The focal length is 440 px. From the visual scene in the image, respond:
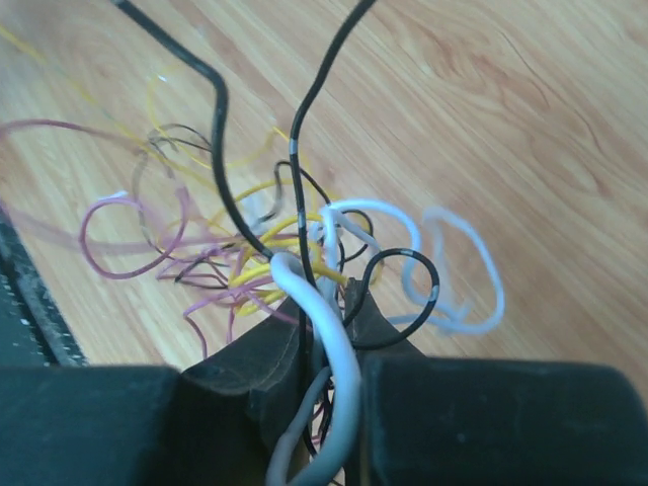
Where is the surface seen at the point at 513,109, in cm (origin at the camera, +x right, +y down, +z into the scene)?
(10.8, -7.6, 24.1)

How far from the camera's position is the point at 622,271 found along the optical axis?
0.706 feet

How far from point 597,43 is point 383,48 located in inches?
4.82

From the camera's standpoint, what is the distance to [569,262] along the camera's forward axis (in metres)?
0.226

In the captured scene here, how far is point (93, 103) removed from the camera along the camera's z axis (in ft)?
1.277

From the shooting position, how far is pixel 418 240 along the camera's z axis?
257mm

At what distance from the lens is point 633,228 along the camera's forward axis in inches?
8.42

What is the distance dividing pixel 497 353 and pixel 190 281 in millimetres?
221

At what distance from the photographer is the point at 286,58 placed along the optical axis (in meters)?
0.307

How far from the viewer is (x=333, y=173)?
0.943 ft

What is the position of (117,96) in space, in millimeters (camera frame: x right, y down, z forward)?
(-175, -125, 377)

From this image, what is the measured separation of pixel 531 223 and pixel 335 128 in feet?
0.447

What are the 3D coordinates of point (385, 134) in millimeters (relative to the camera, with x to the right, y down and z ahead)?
(39, -69, 274)

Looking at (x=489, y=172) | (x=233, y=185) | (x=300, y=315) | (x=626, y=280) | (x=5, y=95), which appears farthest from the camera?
(x=5, y=95)

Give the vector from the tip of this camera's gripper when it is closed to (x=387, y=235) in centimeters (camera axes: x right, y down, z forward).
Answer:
(3.8, -2.2, 12.0)

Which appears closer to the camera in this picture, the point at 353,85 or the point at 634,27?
the point at 634,27

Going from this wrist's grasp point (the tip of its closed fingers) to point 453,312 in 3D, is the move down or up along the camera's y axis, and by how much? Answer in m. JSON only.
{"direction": "down", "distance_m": 0.023}

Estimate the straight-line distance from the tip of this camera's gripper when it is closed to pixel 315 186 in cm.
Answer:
15.1

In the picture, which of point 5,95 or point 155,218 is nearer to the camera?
point 155,218

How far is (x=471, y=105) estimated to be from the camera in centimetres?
25.1

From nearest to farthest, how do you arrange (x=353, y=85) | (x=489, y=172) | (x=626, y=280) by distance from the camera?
(x=626, y=280) → (x=489, y=172) → (x=353, y=85)

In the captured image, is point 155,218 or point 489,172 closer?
point 489,172

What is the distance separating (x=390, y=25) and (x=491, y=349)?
0.687ft

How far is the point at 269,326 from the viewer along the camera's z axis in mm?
102

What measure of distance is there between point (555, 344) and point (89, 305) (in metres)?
0.357

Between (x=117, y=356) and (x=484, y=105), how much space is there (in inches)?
13.11

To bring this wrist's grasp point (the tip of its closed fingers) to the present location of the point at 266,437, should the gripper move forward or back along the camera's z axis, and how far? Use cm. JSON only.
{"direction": "back", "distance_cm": 9.0}
